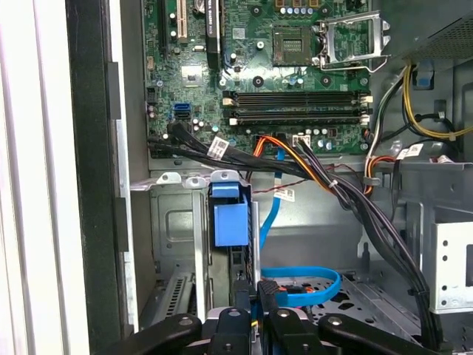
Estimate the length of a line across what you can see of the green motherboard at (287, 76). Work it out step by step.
Actual size ≈ 24.6 cm
Edge pixels: (145, 76), (369, 76)
Apparent size = 369 - 145 = 224 px
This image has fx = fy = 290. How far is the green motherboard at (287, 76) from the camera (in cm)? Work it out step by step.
Distance = focal length · actual size / apparent size = 290 · 24.6 / 224 = 31.8 cm
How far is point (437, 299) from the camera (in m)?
0.192
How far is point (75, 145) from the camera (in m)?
0.160
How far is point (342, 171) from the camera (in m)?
0.339
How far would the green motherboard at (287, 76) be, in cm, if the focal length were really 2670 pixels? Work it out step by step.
Distance = focal length · actual size / apparent size = 2670 · 24.6 / 224 = 293.2 cm
